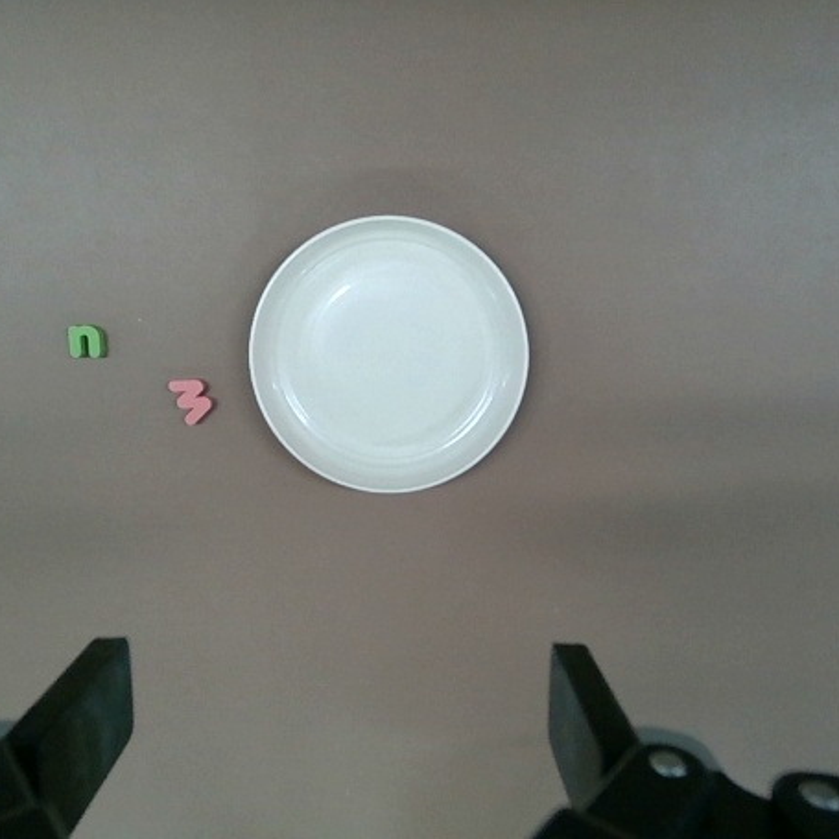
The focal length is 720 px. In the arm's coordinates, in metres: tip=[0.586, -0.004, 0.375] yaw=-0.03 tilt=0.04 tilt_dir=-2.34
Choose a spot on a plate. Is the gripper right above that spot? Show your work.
Plate: at (386, 336)
Where the gripper would land: (389, 405)
Gap right in the picture ≈ -0.001 m
Gap up in the picture ≈ 0.051 m
Picture right, in the arm's axes = (cos(yaw), sin(yaw)) = (cos(-0.03), sin(-0.03)) = (1.000, -0.030)
Picture up, in the arm's axes = (-sin(yaw), cos(yaw)) = (0.030, 1.000)
Move = gap right × picture right + gap up × picture up = -0.001 × (1.000, -0.030) + 0.051 × (0.030, 1.000) = (0.001, 0.051) m
Goal = tip + move = (0.586, -0.004) + (0.001, 0.051) = (0.587, 0.047) m
Length of the move = √(0.001² + 0.051²) = 0.051 m
Lined up (within 0.02 m)? 0.051 ≥ 0.02, so no
